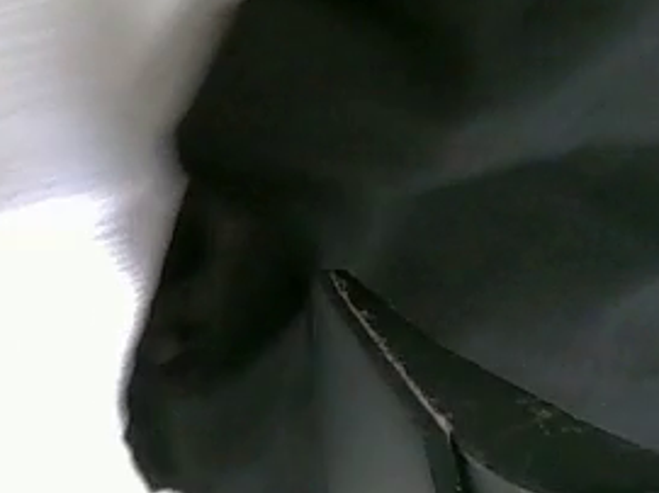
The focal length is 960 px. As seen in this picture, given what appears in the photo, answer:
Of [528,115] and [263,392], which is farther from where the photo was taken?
[263,392]

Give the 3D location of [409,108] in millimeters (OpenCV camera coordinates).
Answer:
(11, -20, 143)

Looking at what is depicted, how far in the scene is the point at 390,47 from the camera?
14.0 centimetres

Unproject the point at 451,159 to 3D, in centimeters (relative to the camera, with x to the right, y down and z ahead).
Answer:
(1.8, -1.4, 15.0)

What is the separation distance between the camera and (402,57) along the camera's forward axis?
0.14 m

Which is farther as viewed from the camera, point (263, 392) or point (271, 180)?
point (263, 392)

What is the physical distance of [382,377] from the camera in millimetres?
104

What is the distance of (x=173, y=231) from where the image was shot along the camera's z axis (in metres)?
0.17

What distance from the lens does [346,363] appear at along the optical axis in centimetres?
12.5

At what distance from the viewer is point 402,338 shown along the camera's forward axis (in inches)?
4.50

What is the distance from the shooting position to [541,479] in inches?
2.84

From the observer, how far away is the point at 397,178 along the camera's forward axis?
0.15m

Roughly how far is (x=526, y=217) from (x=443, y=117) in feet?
0.14

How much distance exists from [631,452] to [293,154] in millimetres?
77

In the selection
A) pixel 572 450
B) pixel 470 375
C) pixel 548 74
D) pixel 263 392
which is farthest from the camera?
pixel 263 392

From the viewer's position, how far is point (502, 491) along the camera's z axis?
71 millimetres

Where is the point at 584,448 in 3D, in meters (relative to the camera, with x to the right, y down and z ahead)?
(0.020, 0.016, 0.084)

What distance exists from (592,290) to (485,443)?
11.9 centimetres

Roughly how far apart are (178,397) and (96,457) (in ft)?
0.23

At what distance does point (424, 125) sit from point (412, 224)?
30 mm

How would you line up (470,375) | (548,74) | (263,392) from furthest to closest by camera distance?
1. (263,392)
2. (548,74)
3. (470,375)

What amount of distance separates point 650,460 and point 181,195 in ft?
0.34

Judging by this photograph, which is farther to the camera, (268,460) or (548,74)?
(268,460)
